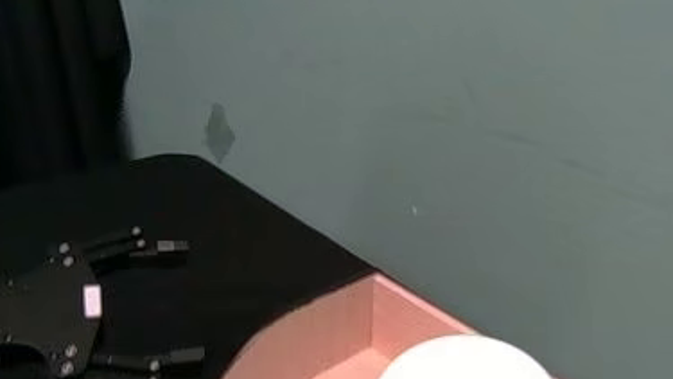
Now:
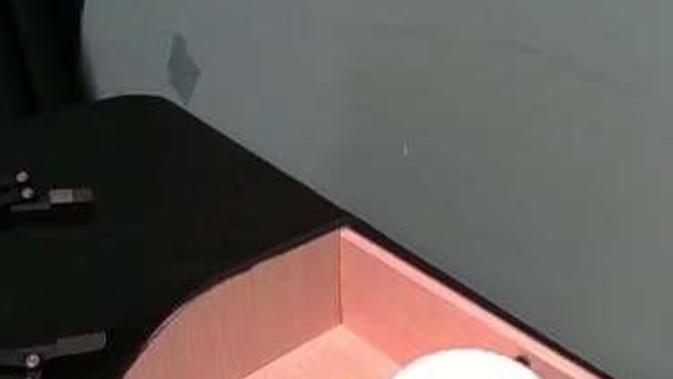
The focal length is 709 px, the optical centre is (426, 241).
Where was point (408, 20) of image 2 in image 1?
[421, 108]
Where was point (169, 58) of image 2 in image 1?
[207, 123]
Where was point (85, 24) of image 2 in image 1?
[128, 89]
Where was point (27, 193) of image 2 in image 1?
[141, 243]
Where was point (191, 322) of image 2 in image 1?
[270, 340]
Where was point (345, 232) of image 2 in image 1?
[378, 277]
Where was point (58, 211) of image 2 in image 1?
[162, 256]
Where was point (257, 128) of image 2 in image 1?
[285, 187]
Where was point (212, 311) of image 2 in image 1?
[284, 333]
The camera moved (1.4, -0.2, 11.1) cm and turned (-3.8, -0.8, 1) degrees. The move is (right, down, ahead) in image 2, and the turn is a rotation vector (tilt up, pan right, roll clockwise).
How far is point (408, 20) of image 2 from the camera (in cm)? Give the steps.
Same point in image 1: (421, 108)
Lens distortion: small
Corrected for the turn = (421, 108) rotated by (3.8, 0.8, -1) degrees = (428, 59)
Parallax in y = 59 − 20 = 39 px
Pixels from centre = 59 − 241 = -182 px
Depth = (focal length × move down − pixels from centre × move ahead) / parallax = (709 × (-0.2) − (-182) × 11.1) / 39 = (-141.8 − (-2020.2)) / 39 = 1878.4 / 39 = 48.2 cm
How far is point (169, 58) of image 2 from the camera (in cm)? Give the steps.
Same point in image 1: (207, 123)
Lens distortion: small
Corrected for the turn = (207, 123) rotated by (3.8, 0.8, -1) degrees = (213, 78)
Parallax in x = 213 − 169 = 44 px
Pixels from centre = 213 − 426 = -213 px
Depth = (focal length × move right − pixels from centre × move ahead) / parallax = (709 × 1.4 − (-213) × 11.1) / 44 = (992.6 − (-2364.3)) / 44 = 3356.9 / 44 = 76.3 cm
